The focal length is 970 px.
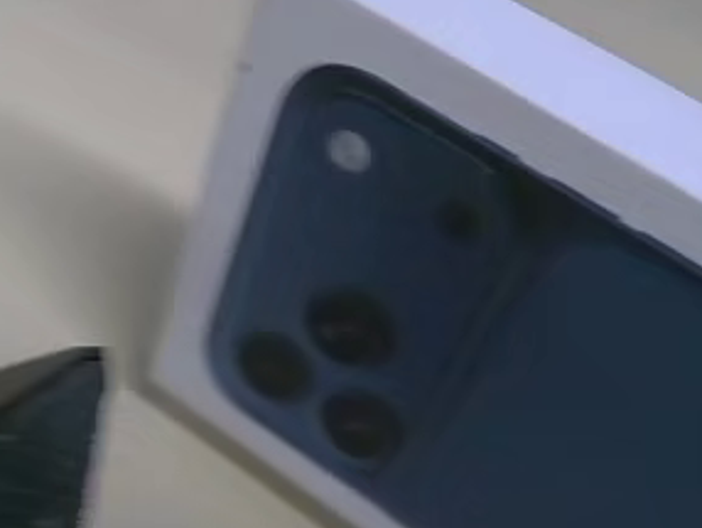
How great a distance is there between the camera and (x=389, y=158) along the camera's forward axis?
0.517 feet

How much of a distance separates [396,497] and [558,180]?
7.0 cm

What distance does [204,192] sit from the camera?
0.176 metres

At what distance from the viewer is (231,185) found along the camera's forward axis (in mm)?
173

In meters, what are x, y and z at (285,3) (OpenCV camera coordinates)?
(-0.010, -0.042, 0.156)

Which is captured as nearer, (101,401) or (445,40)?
(101,401)

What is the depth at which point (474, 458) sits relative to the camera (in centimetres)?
16.9

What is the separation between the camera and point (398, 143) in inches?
6.13

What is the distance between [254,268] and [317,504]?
0.052 metres

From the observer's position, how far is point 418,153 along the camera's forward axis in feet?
0.508

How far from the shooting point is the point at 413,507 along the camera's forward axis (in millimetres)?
181

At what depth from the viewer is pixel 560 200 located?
0.147 metres

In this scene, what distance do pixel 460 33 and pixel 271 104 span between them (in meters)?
0.034

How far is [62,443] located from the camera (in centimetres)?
8.8

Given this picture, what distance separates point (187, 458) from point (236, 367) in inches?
0.87

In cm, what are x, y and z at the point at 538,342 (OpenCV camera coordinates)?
(3.0, 1.3, 15.6)

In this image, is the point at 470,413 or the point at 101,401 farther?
the point at 470,413

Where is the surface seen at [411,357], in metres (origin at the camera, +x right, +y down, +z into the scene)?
(0.010, 0.016, 0.168)

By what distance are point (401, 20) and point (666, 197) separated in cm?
4.8

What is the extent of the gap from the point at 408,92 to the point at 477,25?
1.7 centimetres
